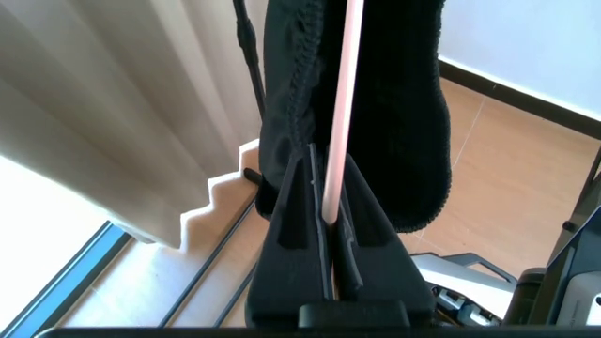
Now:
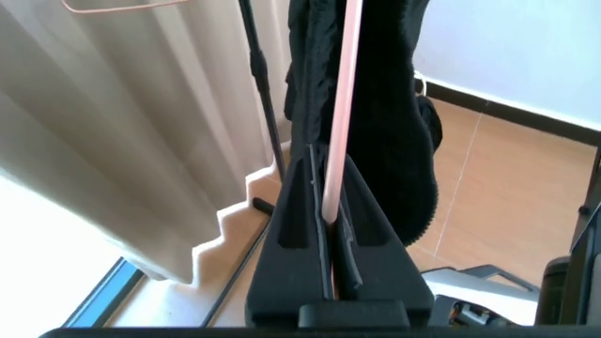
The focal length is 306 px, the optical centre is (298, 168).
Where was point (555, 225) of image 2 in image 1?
[543, 216]
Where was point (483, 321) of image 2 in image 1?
[458, 306]
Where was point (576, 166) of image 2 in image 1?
[573, 156]
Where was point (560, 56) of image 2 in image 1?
[577, 41]
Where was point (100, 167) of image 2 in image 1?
[81, 133]
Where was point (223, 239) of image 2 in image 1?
[212, 207]
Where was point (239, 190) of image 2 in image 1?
[232, 161]
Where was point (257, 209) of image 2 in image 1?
[248, 180]
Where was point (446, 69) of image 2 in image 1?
[455, 45]
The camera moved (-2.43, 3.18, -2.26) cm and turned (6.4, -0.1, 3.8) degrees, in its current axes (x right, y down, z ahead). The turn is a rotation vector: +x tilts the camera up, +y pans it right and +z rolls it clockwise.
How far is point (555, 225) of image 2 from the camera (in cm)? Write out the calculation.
Same point in image 1: (543, 216)
Lens distortion: small
Without the rotation = (543, 216) rotated by (-6.4, 0.1, -3.8) degrees = (553, 235)
Shift in y = 235 - 225 = 10 px
Pixels from centre = 235 - 168 = 67 px
Depth = (focal length × move down - pixels from centre × move ahead) / shift = (306 × 3.18 - 67 × (-2.26)) / 10 = (973.08 - (-151.42)) / 10 = 1124.5 / 10 = 112.5 cm
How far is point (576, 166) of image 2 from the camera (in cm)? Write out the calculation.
Same point in image 1: (573, 156)
Lens distortion: small
Without the rotation = (573, 156) rotated by (-6.4, 0.1, -3.8) degrees = (573, 172)
Shift in y = 172 - 166 = 6 px, too small to triangulate
Estimated depth ≈ 126.7 cm
